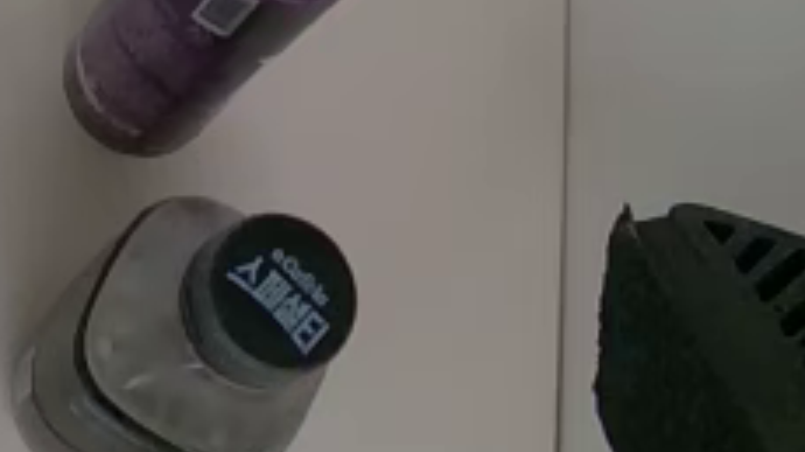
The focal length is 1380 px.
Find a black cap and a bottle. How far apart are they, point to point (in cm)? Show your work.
Black cap: at (278, 289), depth: about 32.4 cm
Bottle: at (176, 366), depth: about 33.9 cm
Difference across the image: about 3.2 cm
Depth difference = 33.9 - 32.4 = 1.5 cm
Total distance = sqrt(difference across the image^2 + depth difference^2) = sqrt(3.2^2 + 1.5^2) = 3.5 cm
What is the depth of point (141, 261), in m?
0.355
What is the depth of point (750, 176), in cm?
46.1
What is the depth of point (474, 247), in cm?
54.0
